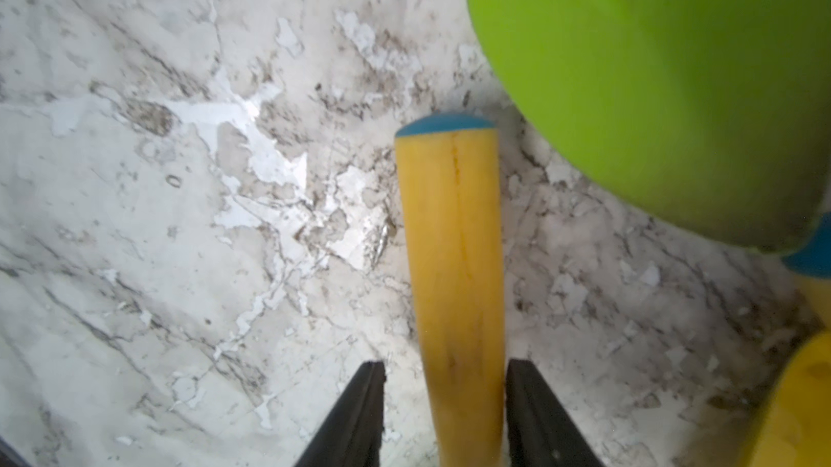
The yellow handle at (463, 360) is located 2.1 centimetres from the end effector's fingertips.
The approach-axis offset between the TCP and the green shovel is 3.2 centimetres.
For a straight-on approach to the green shovel, shift the end effector 5.2 centimetres to the right and 8.8 centimetres up.
